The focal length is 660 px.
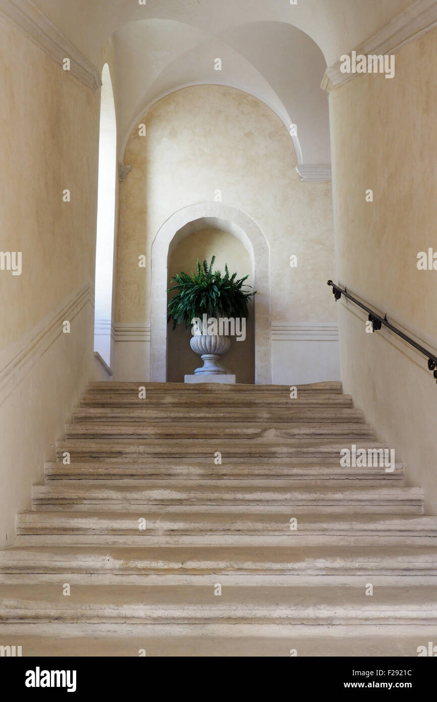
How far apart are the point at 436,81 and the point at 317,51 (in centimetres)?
559

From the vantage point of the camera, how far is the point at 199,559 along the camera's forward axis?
12.1ft

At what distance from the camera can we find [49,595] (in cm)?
336

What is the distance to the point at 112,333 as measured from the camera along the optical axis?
9.92 m

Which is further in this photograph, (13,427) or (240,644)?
(13,427)

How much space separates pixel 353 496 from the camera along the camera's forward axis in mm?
4496

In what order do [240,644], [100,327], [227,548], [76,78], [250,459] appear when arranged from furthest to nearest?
[100,327] → [76,78] → [250,459] → [227,548] → [240,644]

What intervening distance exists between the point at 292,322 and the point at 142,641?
7.80m

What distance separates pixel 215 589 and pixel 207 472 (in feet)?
4.51

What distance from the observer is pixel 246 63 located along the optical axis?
33.1ft

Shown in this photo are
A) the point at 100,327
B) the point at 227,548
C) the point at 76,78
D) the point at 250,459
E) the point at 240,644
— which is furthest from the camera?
the point at 100,327

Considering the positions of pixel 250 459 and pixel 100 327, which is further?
pixel 100 327

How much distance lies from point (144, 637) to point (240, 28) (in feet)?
28.1

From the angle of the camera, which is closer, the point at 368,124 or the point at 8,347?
the point at 8,347

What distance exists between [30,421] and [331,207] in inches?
291

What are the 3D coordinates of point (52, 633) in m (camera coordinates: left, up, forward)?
(0.79, -1.34, 3.13)

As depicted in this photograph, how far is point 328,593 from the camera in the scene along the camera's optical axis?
3414mm

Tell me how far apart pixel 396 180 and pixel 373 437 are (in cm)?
206

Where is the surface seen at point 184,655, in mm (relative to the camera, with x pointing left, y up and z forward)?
(144, -1303, 2822)

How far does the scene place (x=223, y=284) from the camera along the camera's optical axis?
10.0 m

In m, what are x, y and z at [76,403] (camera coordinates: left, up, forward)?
(1.30, -0.48, 6.05)

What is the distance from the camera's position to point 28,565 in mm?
3732

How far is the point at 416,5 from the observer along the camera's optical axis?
4758mm
